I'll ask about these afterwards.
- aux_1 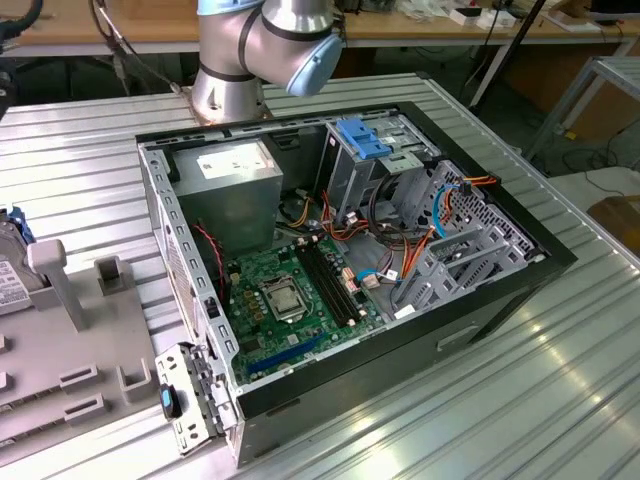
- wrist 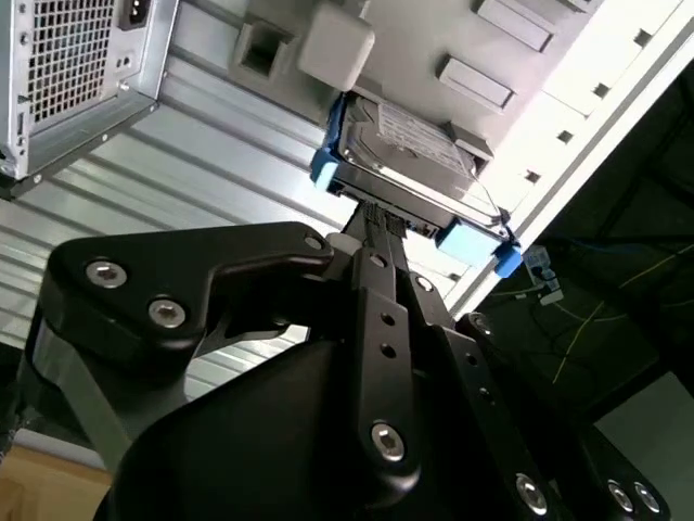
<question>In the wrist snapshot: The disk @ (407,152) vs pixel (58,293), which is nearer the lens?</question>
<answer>Pixel (58,293) is nearer the lens.</answer>
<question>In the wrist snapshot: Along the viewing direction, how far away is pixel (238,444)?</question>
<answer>Estimated at 0.061 m.</answer>
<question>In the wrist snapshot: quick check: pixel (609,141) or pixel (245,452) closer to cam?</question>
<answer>Pixel (245,452), it seems.</answer>
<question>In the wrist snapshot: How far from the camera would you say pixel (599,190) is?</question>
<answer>It's 1.202 m away.</answer>
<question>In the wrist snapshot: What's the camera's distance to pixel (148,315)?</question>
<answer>Estimated at 0.069 m.</answer>
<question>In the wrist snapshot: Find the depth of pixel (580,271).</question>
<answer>It's roughly 1.345 m from the lens.</answer>
